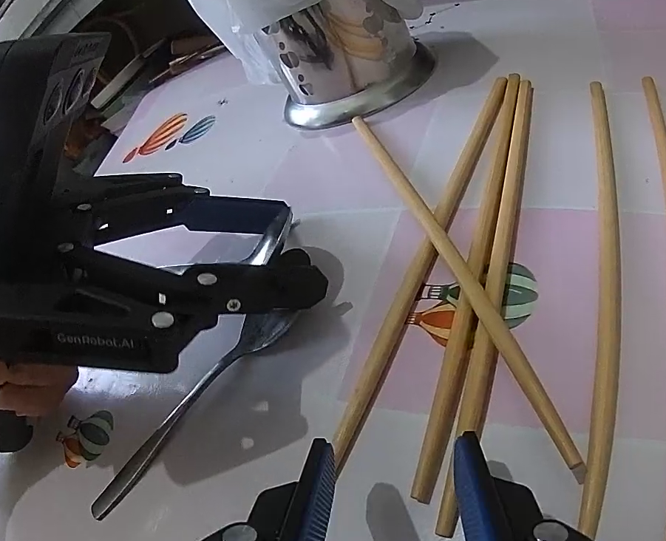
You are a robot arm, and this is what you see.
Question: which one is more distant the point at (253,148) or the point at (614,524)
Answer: the point at (253,148)

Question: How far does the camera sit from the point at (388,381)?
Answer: 6.2 inches

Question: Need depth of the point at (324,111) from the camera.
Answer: 11.6 inches

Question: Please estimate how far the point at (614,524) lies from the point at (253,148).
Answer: 12.4 inches

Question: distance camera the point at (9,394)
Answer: 6.5 inches

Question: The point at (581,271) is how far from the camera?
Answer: 5.9 inches

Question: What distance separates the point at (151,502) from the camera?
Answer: 6.8 inches

